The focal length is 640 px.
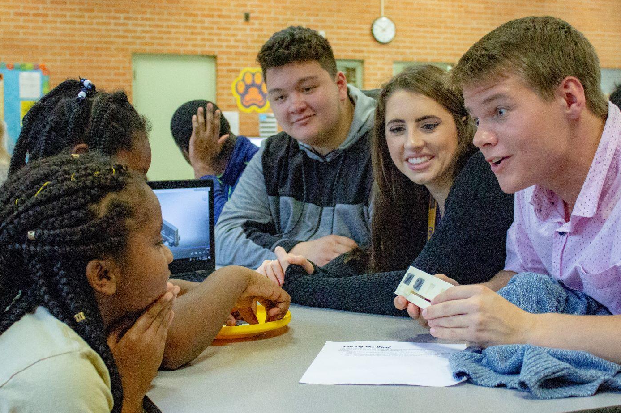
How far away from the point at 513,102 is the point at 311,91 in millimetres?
1363

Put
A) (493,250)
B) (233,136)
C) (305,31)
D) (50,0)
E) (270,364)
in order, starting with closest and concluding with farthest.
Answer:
(270,364) < (493,250) < (305,31) < (233,136) < (50,0)

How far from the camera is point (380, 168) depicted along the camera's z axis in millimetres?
2080

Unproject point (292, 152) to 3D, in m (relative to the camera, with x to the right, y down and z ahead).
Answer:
(-0.07, -0.22, 2.68)

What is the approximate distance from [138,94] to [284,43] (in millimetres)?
5148

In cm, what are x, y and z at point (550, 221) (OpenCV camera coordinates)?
(53, 3, 141)

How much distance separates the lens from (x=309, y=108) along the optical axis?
2.53 meters

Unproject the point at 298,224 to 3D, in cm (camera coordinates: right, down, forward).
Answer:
(-5, 7, 257)

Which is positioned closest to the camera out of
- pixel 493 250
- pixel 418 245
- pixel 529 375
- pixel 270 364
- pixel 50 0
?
pixel 529 375

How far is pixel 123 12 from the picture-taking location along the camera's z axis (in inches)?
278

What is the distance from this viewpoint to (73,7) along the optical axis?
6.93m

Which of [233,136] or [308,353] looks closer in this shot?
[308,353]

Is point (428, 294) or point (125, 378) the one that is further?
point (428, 294)

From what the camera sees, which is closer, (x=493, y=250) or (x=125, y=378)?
(x=125, y=378)

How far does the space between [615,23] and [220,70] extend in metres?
5.60

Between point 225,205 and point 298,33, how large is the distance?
781 mm

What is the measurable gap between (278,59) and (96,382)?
1.79 m

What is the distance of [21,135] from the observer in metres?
1.63

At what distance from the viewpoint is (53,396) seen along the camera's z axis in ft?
2.90

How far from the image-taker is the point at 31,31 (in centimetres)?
683

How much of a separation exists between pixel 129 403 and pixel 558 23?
1.10 meters

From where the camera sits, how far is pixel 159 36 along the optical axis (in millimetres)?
7200

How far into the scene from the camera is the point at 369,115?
2.64 meters
